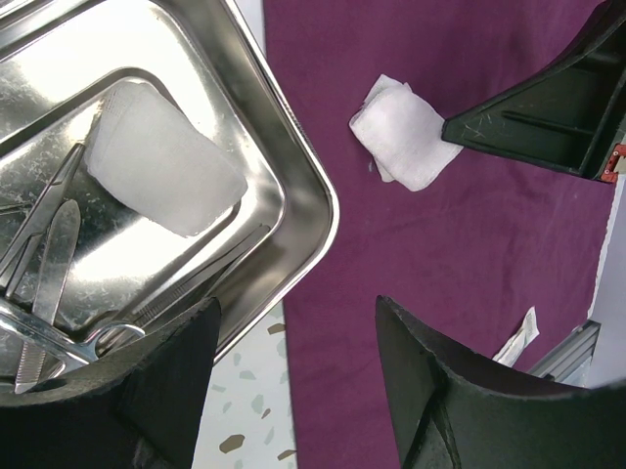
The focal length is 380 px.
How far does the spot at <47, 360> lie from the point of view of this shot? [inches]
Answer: Roughly 7.0 in.
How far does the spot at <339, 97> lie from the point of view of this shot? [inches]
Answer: Roughly 9.6 in.
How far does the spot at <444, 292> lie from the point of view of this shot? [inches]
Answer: Roughly 14.9 in.
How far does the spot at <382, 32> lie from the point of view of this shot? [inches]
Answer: Roughly 9.8 in.
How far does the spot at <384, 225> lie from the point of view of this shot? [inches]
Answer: Roughly 11.8 in.
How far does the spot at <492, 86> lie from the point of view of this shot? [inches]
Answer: Roughly 13.2 in.
